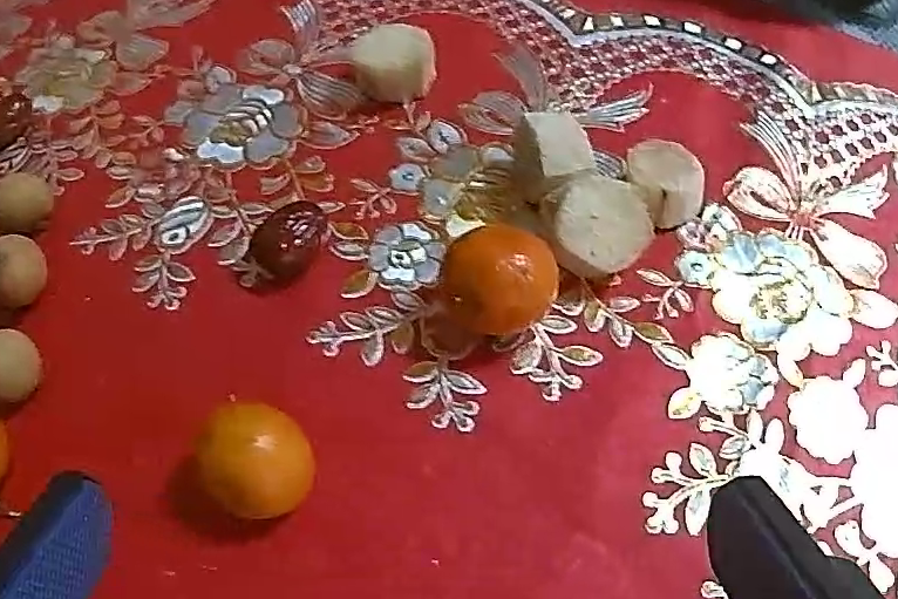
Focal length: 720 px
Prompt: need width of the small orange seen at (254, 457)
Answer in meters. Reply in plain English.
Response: The width across the small orange seen at (254, 457) works out to 0.032 m.

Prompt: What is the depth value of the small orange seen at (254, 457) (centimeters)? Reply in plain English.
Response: The camera sees the small orange seen at (254, 457) at a depth of 17.8 cm.

